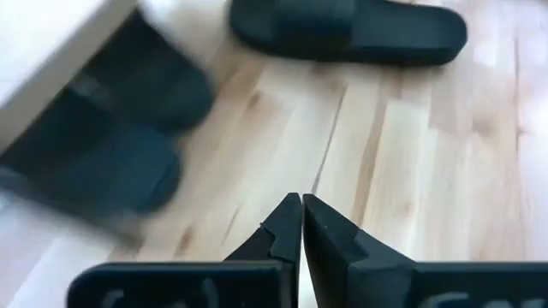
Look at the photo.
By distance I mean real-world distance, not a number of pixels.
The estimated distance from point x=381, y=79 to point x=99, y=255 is 30.1 cm.
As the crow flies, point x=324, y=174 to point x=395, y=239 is 7.6 cm.
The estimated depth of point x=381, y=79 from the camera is 29.3 cm.
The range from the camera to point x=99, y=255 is 20.1 cm.
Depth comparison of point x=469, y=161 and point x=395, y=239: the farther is point x=469, y=161.
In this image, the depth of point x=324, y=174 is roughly 24.1 cm.
